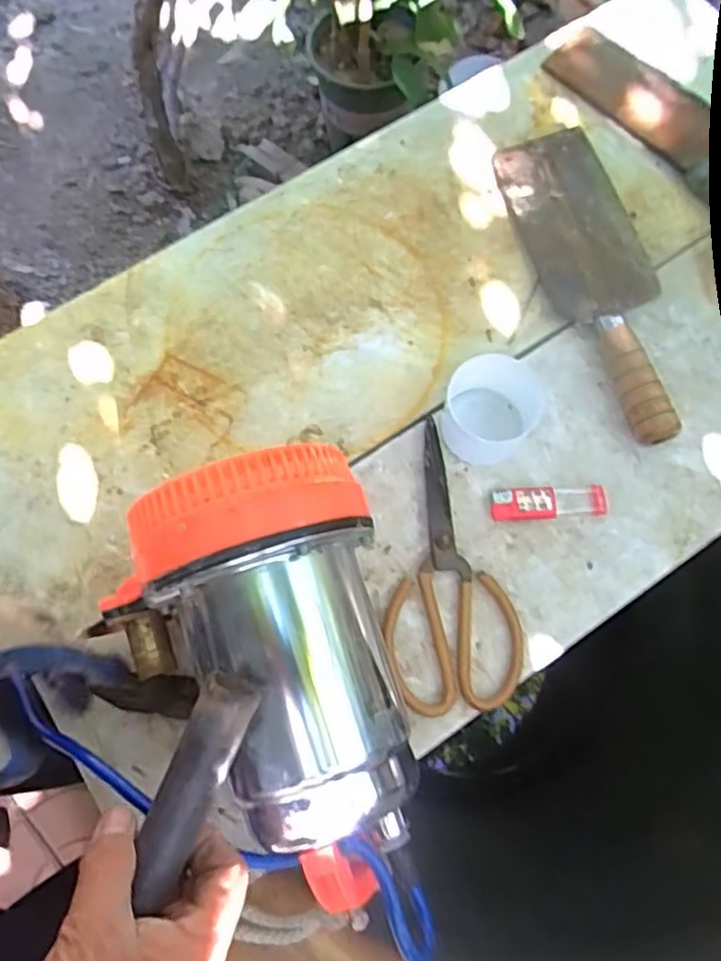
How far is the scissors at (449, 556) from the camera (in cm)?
47.6
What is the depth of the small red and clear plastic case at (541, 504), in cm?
49.1
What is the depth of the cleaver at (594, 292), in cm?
54.5
